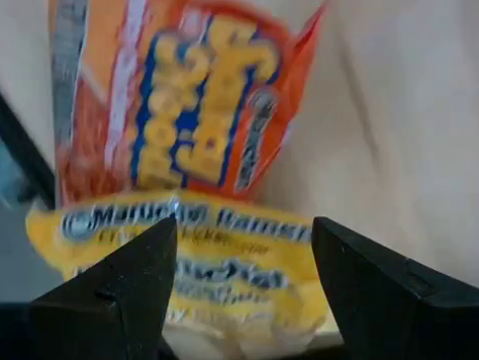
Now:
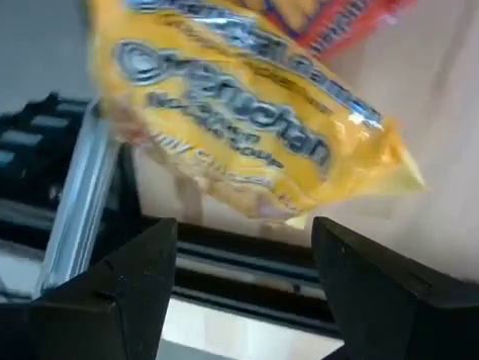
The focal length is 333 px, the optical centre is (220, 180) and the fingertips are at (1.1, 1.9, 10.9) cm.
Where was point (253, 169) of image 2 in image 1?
[247, 309]
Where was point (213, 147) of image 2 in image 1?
[202, 305]
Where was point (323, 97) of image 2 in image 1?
[257, 236]
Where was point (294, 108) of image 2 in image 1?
[238, 256]
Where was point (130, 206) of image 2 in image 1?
out of view
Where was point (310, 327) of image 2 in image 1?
out of view
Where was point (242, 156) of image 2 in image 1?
[229, 303]
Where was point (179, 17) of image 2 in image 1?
[111, 231]
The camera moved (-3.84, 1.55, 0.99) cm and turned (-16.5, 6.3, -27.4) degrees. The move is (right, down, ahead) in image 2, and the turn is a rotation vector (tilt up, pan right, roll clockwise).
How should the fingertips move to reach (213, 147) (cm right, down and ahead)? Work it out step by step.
In image 1: (202, 305)
Lens distortion: small
With the camera's turn undone = (202, 305) rotated by (16.5, -6.3, 27.4) degrees = (136, 179)
Disparity in x = 136 - 213 = -77 px
Pixels from centre = 136 - 220 = -84 px
Depth = (focal length * move right - pixels from centre * move ahead) / disparity = (333 * (-3.84) - (-84) * 0.99) / (-77) = (-1278.72 - (-83.16)) / (-77) = -1195.56 / (-77) = 15.5 cm
Right of the camera = (x - centre x) * depth / focal length = (213 - 220) * 15.5 / 333 = -0.3 cm
Down from the camera = (y - centre y) * depth / focal length = (147 - 180) * 15.5 / 333 = -1.5 cm
From the fingertips = (right, down, depth) - fingertips = (-0.3, -1.5, 15.5) - (1.1, 1.9, 10.9) = (-1.4, -3.4, 4.6) cm
Would the fingertips close on that exact spot? no
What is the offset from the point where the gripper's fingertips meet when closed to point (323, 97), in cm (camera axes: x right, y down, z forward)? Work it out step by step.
In image 1: (257, 236)
Lens distortion: small
With the camera's turn undone = (257, 236) rotated by (16.5, -6.3, 27.4) degrees = (214, 145)
Disparity in x = 214 - 323 = -109 px
Pixels from centre = 214 - 220 = -6 px
Depth = (focal length * move right - pixels from centre * move ahead) / disparity = (333 * (-3.84) - (-6) * 0.99) / (-109) = (-1278.72 - (-5.94)) / (-109) = -1272.78 / (-109) = 11.7 cm
Right of the camera = (x - centre x) * depth / focal length = (323 - 220) * 11.7 / 333 = 3.6 cm
Down from the camera = (y - centre y) * depth / focal length = (97 - 180) * 11.7 / 333 = -2.9 cm
From the fingertips = (right, down, depth) - fingertips = (3.6, -2.9, 11.7) - (1.1, 1.9, 10.9) = (2.5, -4.8, 0.8) cm
Would the fingertips close on that exact spot? no
